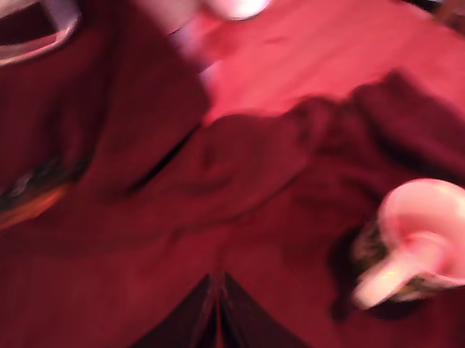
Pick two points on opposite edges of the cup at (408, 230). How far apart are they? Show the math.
Actual size: about 9.6 cm
Edges: (408, 182), (408, 301)
Size in the image = 301 - 182 = 119 px
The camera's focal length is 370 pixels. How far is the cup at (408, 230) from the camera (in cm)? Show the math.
Depth = focal length * actual size / size in the image = 370 * 9.6 / 119 = 29.8 cm
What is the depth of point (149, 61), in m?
0.292
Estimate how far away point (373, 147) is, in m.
0.389
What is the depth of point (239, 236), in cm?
32.9
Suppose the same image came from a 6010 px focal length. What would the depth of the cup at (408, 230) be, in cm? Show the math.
Depth = focal length * actual size / size in the image = 6010 * 9.6 / 119 = 484.8 cm
